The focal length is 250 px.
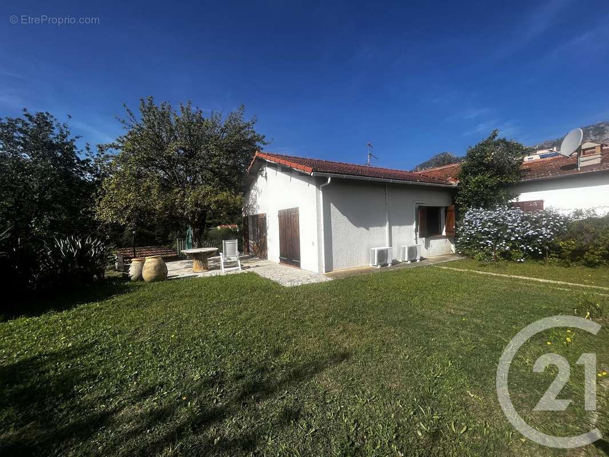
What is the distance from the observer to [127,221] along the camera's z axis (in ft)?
34.5

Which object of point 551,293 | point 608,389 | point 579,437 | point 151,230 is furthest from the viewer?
point 151,230

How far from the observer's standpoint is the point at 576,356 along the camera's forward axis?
302cm

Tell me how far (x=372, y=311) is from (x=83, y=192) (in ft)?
54.1

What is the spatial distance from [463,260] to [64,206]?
1859 centimetres

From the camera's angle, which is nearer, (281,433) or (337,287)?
(281,433)

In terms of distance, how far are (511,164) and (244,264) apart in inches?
483

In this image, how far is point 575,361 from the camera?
2.93m

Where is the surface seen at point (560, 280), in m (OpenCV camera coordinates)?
(6.82, 1.38, 6.71)

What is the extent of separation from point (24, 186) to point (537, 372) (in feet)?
58.7

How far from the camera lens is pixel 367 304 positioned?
16.7ft

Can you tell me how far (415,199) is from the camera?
1066 centimetres

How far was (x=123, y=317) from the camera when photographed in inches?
187

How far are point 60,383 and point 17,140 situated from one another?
52.9ft

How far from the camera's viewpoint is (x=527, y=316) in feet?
14.0

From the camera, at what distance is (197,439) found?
2.00 m

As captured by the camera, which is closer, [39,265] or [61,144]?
[39,265]

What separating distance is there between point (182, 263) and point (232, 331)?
9540 millimetres

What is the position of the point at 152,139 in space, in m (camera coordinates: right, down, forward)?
(-6.45, -3.76, 10.69)

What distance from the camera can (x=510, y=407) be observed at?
2275mm

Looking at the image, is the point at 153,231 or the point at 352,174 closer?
the point at 352,174

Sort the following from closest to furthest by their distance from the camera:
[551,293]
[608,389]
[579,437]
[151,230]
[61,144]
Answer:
[579,437]
[608,389]
[551,293]
[61,144]
[151,230]

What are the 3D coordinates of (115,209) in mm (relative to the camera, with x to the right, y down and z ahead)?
(-7402, -748, 9867)
